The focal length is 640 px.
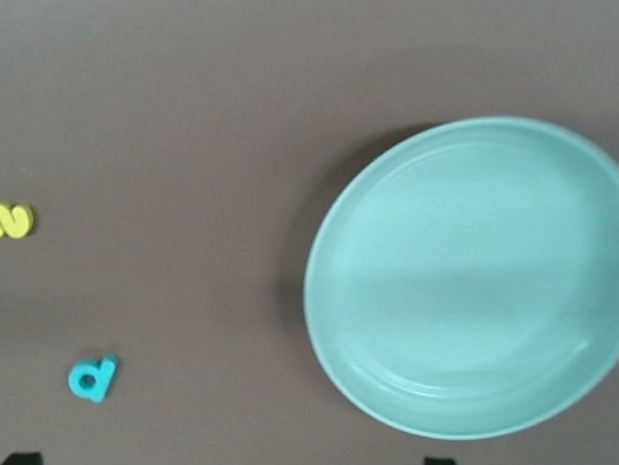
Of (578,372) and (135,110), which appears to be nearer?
(135,110)

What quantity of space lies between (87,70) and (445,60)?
0.20 metres

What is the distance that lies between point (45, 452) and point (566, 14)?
0.42 m

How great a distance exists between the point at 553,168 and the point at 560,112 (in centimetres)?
3.2

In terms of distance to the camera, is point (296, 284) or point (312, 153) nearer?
point (312, 153)

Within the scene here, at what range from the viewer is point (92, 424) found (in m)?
0.41

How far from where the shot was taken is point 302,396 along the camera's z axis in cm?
41.4

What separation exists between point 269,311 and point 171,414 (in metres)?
0.10

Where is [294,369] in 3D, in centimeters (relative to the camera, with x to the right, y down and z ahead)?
(-1.0, 8.7, 40.8)

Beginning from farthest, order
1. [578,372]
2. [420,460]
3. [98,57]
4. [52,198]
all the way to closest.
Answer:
1. [420,460]
2. [578,372]
3. [52,198]
4. [98,57]

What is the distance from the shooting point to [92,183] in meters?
0.36

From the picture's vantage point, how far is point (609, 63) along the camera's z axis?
14.15 inches

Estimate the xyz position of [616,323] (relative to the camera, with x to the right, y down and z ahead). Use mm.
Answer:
(182, 54, 387)

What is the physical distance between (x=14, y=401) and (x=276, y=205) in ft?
0.70

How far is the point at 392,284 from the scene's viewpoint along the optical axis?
38.5cm

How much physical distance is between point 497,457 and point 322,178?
227 millimetres

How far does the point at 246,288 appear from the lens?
1.276 feet

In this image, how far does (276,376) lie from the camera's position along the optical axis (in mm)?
409

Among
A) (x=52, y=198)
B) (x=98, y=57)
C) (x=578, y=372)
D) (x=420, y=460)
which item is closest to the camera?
(x=98, y=57)

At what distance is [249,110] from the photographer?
357 mm

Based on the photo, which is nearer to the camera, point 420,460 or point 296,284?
point 296,284

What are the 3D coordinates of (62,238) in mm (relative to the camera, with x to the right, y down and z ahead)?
(-147, 3, 374)

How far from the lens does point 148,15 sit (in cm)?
33.9
